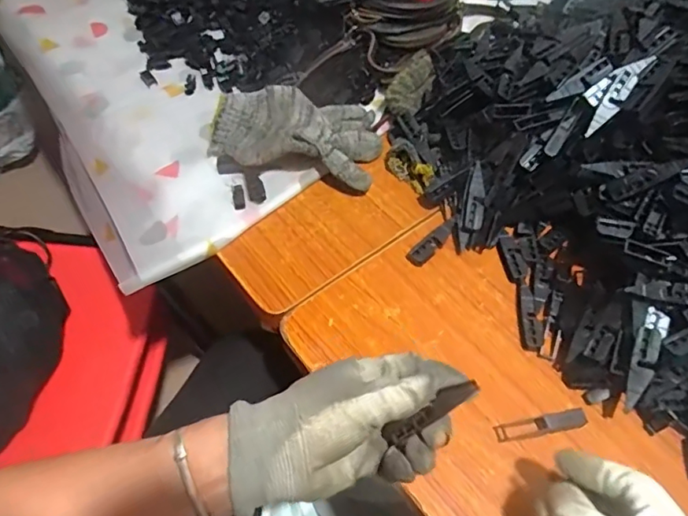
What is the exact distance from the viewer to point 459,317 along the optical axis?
0.477 meters

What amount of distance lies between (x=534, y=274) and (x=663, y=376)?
4.99 inches

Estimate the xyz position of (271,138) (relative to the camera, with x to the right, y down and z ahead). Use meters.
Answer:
(-0.073, -0.120, 0.533)

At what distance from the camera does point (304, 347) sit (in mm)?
458

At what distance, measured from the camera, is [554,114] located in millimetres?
503

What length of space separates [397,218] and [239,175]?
0.168m

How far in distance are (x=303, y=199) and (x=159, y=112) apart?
0.214m

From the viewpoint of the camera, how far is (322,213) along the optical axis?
537 mm

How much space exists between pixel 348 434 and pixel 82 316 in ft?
1.630

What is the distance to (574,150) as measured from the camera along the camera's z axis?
0.493m

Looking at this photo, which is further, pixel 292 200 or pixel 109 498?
pixel 292 200

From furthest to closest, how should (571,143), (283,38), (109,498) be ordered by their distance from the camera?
1. (283,38)
2. (571,143)
3. (109,498)

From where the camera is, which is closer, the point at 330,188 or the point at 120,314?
the point at 330,188

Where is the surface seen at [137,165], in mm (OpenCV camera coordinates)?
(-222, -99, 568)

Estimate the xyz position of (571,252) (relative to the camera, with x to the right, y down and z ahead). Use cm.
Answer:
(21.8, -0.5, 51.6)

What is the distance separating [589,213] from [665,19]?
0.661ft

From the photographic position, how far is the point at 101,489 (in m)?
0.309

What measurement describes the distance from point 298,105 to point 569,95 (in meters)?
0.267

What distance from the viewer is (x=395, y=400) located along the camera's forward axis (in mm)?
336

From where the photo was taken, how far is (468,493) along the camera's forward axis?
394 millimetres

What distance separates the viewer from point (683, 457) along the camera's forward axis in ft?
1.351

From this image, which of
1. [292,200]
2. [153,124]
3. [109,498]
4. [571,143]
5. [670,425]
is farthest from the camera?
[153,124]
